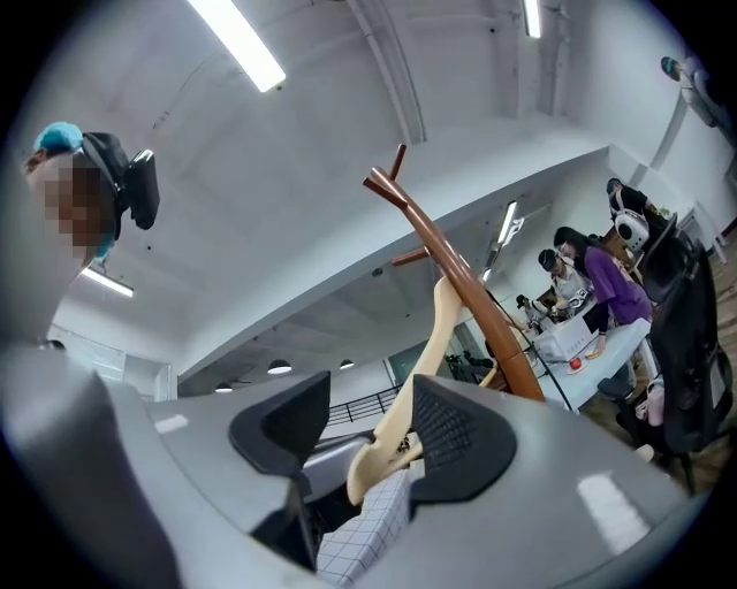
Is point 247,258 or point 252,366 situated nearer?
point 247,258

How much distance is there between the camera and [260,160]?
1381 millimetres

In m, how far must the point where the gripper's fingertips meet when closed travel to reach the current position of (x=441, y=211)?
1.43

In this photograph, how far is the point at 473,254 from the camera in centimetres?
437.7

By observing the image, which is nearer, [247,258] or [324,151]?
[324,151]

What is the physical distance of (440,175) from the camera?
56.62 inches

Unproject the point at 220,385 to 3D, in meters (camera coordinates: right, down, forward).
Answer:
(-4.521, 2.831, 3.815)

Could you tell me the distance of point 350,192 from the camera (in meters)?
1.75

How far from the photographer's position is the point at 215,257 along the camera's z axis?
190.2cm

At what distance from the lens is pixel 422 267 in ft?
13.95

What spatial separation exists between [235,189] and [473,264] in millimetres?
5681

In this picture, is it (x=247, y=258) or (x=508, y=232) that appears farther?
(x=508, y=232)

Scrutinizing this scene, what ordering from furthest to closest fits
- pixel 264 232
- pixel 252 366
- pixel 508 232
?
pixel 252 366
pixel 508 232
pixel 264 232

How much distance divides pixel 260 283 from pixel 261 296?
19.8 cm

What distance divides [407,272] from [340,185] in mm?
2815

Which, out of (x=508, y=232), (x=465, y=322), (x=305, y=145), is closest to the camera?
(x=305, y=145)

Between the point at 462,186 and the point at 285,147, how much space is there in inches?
70.21

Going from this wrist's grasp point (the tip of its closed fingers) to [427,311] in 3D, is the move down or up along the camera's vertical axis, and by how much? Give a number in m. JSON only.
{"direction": "down", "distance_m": 0.657}

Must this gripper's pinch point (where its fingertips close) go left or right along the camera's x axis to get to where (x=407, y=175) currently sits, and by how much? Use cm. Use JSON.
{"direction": "right", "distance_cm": 37.3}

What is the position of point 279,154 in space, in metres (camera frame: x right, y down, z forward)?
(-0.970, -1.435, 1.410)

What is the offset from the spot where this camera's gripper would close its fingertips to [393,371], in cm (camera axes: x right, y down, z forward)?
(80.3, 292.4, 600.7)

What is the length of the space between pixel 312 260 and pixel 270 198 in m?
1.02

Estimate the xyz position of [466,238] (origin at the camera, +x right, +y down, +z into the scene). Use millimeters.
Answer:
(2250, -1252, 3722)

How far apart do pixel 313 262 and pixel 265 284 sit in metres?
0.68

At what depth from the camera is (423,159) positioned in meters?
1.62

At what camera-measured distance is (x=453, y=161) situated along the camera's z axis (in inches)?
57.74

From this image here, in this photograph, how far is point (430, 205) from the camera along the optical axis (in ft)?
4.30
